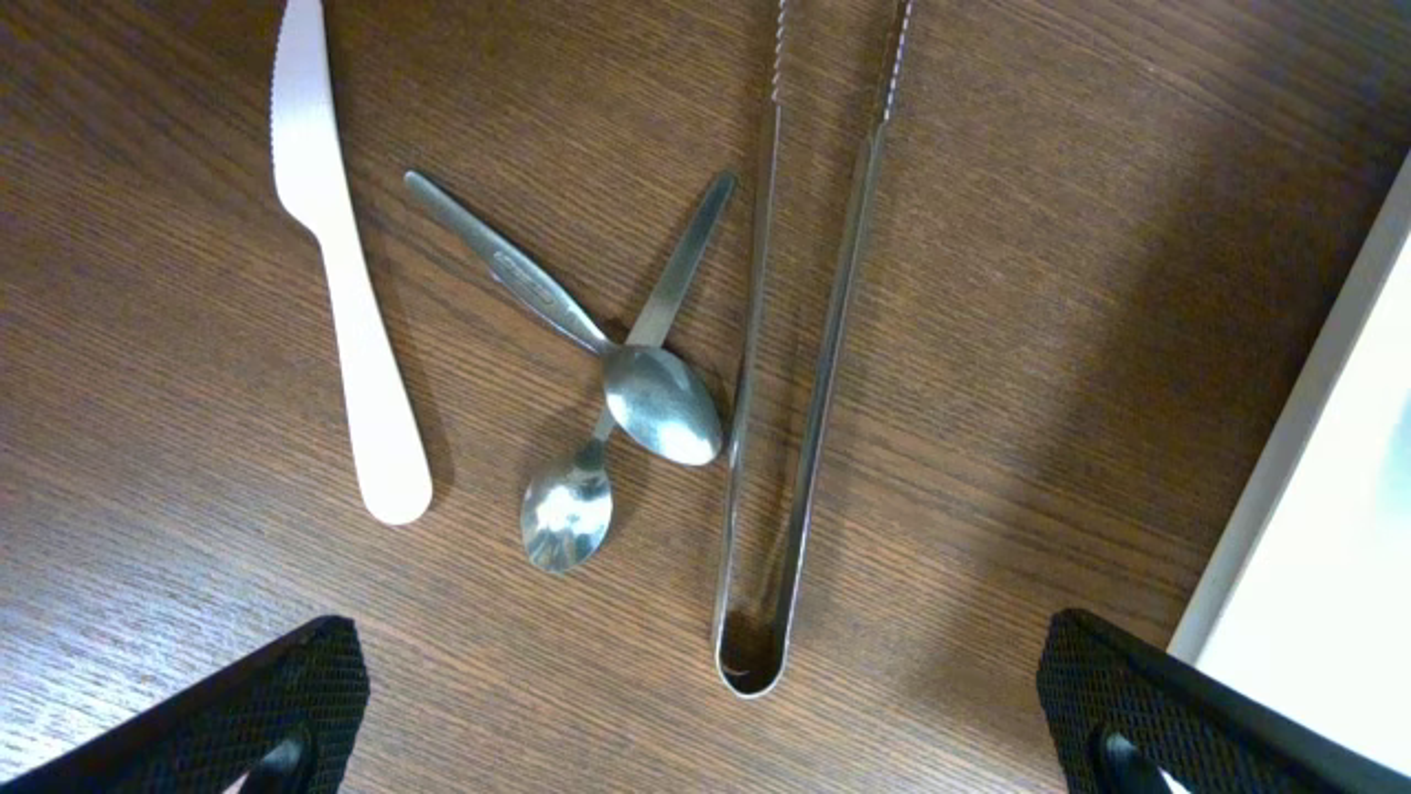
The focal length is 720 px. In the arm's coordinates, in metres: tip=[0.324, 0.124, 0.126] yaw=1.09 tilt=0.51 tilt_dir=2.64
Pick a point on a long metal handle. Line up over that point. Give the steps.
Long metal handle: at (516, 272)
Spot straight below the gripper: (698, 526)
Offset right in the image: about -0.059 m
Offset up in the image: about 0.080 m
Image right, in the arm's axes = (cos(yaw), sin(yaw)) = (cos(1.09), sin(1.09)) = (0.462, 0.887)
Image up, in the arm's axes = (-sin(yaw), cos(yaw)) = (-0.887, 0.462)
Move = offset right * image right + offset up * image up = -0.059 * (0.462, 0.887) + 0.080 * (-0.887, 0.462) = (-0.098, -0.015) m
Target = tip + move = (0.324, 0.124) + (-0.098, -0.015) = (0.226, 0.109) m
Distance to move = sqrt((-0.098)^2 + (-0.015)^2) = 0.099 m
Already lined up (within 0.02 m)? 0.099 >= 0.02, so no
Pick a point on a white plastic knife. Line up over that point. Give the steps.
White plastic knife: at (311, 184)
Spot straight below the gripper: (698, 526)
Offset right in the image: about -0.124 m
Offset up in the image: about 0.107 m
Image right, in the arm's axes = (cos(yaw), sin(yaw)) = (cos(1.09), sin(1.09)) = (0.462, 0.887)
Image up, in the arm's axes = (-sin(yaw), cos(yaw)) = (-0.887, 0.462)
Move = offset right * image right + offset up * image up = -0.124 * (0.462, 0.887) + 0.107 * (-0.887, 0.462) = (-0.152, -0.061) m
Target = tip + move = (0.324, 0.124) + (-0.152, -0.061) = (0.172, 0.063) m
Distance to move = sqrt((-0.152)^2 + (-0.061)^2) = 0.164 m
Already lined up (within 0.02 m)? 0.164 >= 0.02, so no
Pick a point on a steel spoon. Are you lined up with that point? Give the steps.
Steel spoon: at (658, 395)
Spot straight below the gripper: (698, 526)
Offset right in the image: about -0.013 m
Offset up in the image: about 0.040 m
Image right, in the arm's axes = (cos(yaw), sin(yaw)) = (cos(1.09), sin(1.09)) = (0.462, 0.887)
Image up, in the arm's axes = (-sin(yaw), cos(yaw)) = (-0.887, 0.462)
Move = offset right * image right + offset up * image up = -0.013 * (0.462, 0.887) + 0.040 * (-0.887, 0.462) = (-0.041, 0.007) m
Target = tip + move = (0.324, 0.124) + (-0.041, 0.007) = (0.283, 0.131) m
Distance to move = sqrt((-0.041)^2 + 0.007^2) = 0.042 m
Lined up (within 0.02 m)? 0.042 >= 0.02, so no
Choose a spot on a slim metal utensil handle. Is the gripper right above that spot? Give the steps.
Slim metal utensil handle: at (752, 680)
Spot straight below the gripper: (698, 526)
Offset right in the image: about 0.018 m
Offset up in the image: about -0.049 m
Image right, in the arm's axes = (cos(yaw), sin(yaw)) = (cos(1.09), sin(1.09)) = (0.462, 0.887)
Image up, in the arm's axes = (-sin(yaw), cos(yaw)) = (-0.887, 0.462)
Move = offset right * image right + offset up * image up = 0.018 * (0.462, 0.887) + (-0.049) * (-0.887, 0.462) = (0.052, -0.007) m
Target = tip + move = (0.324, 0.124) + (0.052, -0.007) = (0.376, 0.117) m
Distance to move = sqrt(0.052^2 + (-0.007)^2) = 0.052 m
Lined up (within 0.02 m)? 0.052 >= 0.02, so no
